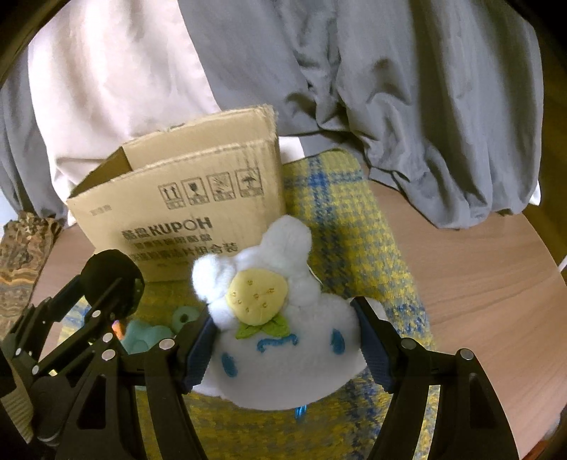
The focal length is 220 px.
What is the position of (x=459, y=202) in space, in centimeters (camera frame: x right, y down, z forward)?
(25.2, -5.9, 24.3)

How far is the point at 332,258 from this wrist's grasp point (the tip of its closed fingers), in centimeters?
13.6

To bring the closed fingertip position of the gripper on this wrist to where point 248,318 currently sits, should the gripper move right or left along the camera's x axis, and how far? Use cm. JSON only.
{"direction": "left", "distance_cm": 1.8}

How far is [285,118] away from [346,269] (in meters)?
0.295

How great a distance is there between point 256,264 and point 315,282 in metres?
0.029

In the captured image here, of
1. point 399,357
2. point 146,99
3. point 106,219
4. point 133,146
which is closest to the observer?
point 399,357

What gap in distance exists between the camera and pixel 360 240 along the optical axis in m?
0.268

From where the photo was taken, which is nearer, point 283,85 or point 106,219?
point 106,219

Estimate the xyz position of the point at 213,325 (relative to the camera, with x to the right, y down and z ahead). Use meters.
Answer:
(-0.034, 0.038, 0.093)

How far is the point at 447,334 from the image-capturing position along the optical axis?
0.565 ft

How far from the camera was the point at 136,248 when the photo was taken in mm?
195

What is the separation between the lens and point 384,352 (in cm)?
6.8

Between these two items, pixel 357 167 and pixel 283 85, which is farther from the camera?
pixel 357 167

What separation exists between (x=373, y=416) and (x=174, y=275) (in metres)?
0.256

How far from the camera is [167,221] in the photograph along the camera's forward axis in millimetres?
173

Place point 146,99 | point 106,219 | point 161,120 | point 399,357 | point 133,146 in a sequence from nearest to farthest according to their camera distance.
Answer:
1. point 399,357
2. point 106,219
3. point 133,146
4. point 146,99
5. point 161,120

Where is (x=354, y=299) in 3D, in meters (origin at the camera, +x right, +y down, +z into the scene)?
(0.035, 0.029, 0.106)

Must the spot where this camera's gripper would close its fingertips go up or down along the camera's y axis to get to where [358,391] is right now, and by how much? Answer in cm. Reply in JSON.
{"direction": "down", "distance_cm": 9.1}

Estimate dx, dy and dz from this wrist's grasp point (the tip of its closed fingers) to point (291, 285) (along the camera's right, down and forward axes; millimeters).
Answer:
(1, -18, -33)

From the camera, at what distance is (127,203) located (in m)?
0.152

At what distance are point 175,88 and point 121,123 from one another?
142mm

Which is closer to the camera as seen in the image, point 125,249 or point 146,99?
point 125,249

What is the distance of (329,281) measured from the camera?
0.761 feet

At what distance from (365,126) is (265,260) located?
1.115ft

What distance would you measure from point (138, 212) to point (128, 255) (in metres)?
0.075

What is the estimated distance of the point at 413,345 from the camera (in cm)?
6.8

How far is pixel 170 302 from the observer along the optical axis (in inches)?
9.01
